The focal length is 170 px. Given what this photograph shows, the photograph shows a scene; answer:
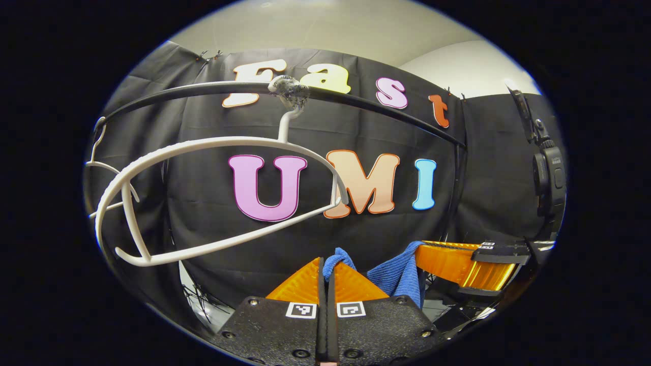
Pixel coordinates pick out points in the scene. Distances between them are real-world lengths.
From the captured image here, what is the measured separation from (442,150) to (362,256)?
2.355 feet

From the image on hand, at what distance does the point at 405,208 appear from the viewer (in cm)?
66.3

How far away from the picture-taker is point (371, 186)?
0.631 metres

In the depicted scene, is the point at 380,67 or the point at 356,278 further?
the point at 380,67

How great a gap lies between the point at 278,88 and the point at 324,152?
46.8cm

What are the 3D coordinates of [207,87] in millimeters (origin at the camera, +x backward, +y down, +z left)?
(-102, -112, 120)

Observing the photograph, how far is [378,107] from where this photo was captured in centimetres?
18.6

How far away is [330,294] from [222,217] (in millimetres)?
619

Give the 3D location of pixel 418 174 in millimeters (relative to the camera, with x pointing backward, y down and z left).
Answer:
(-665, -56, -430)

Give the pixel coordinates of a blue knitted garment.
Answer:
(397, 274)

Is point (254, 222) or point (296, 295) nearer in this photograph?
point (296, 295)

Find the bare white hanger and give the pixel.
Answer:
(203,144)

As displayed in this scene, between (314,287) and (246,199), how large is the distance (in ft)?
1.810

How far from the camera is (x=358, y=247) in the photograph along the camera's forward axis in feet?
2.106

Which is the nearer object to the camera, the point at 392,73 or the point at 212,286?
the point at 212,286

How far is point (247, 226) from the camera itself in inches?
22.20

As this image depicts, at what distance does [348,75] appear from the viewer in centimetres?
60.6

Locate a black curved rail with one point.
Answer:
(203, 90)

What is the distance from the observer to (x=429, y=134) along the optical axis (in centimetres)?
69.0

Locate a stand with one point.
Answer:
(550, 178)

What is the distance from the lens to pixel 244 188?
0.551 meters
